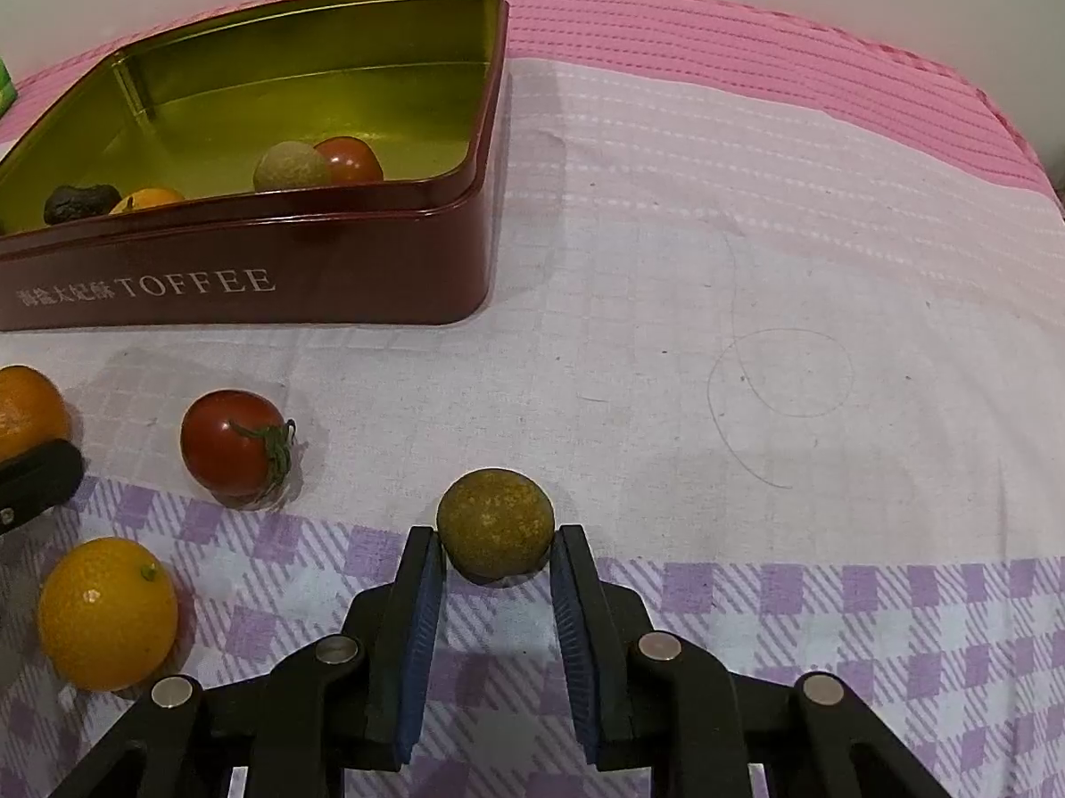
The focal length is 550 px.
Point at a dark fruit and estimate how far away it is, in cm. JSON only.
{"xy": [69, 203], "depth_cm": 16.7}
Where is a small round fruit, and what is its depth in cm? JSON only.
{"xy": [495, 517], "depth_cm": 11.1}
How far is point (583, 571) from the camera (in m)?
0.099
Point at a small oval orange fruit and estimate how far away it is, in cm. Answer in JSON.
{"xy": [19, 408], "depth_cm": 11.5}
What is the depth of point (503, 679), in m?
0.112
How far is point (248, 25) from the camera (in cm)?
22.0
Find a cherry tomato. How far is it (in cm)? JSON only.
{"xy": [237, 440], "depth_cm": 12.0}
